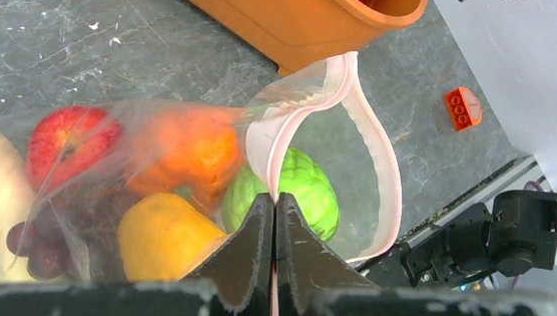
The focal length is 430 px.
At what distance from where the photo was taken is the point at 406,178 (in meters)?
0.59

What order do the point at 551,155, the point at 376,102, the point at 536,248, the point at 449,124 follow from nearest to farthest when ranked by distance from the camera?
the point at 536,248
the point at 376,102
the point at 449,124
the point at 551,155

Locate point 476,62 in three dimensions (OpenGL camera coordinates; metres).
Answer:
(0.365, 0.176, -0.790)

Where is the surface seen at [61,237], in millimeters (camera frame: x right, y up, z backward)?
(-160, -58, -320)

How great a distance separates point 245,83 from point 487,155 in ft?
1.45

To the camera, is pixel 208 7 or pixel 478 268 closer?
pixel 208 7

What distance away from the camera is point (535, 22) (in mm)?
697

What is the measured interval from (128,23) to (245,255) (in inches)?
16.91

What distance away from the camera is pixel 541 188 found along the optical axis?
748mm

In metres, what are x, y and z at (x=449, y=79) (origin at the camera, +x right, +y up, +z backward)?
(0.288, 0.132, -0.722)

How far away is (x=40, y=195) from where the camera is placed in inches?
12.83

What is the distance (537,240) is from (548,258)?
0.079 ft

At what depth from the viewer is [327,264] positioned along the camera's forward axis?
88mm

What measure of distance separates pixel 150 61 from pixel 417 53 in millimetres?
441

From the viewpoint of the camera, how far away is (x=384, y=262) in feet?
1.73

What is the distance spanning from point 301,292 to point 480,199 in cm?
65.6

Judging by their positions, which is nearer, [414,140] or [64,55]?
[64,55]

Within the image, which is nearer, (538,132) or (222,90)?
(222,90)

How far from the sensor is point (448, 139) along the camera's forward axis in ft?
2.19

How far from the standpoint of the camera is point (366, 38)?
43.7cm

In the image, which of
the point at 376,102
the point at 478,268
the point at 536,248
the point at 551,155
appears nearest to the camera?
the point at 536,248

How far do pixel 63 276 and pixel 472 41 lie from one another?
754 mm

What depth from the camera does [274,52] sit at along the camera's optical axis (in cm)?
50.2
